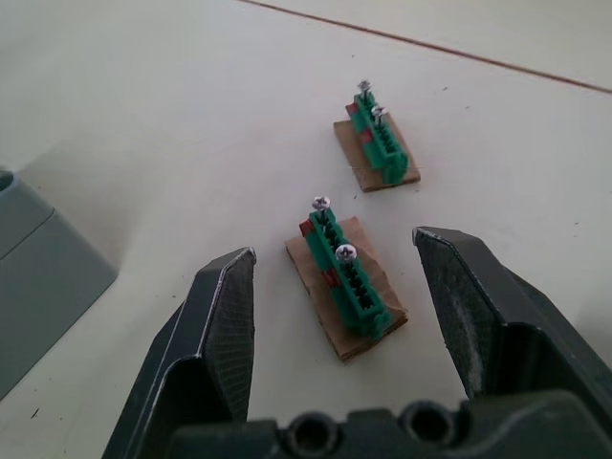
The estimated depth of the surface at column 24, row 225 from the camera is 10.4 cm.
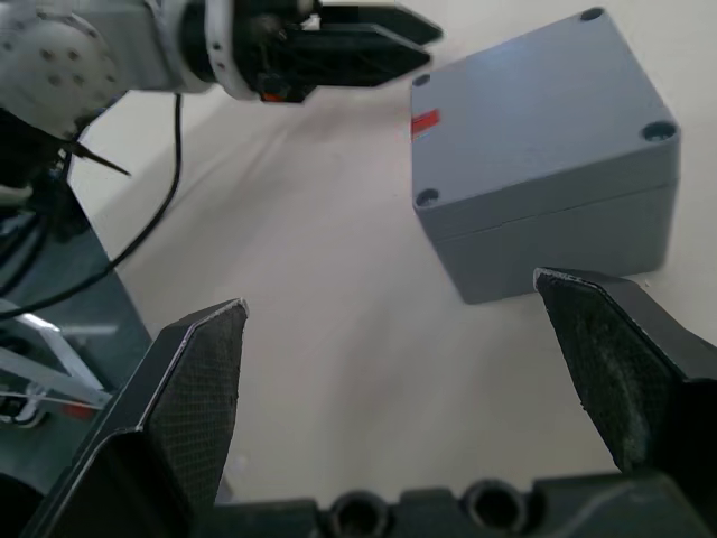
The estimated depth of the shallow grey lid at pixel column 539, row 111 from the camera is 12.8 cm.
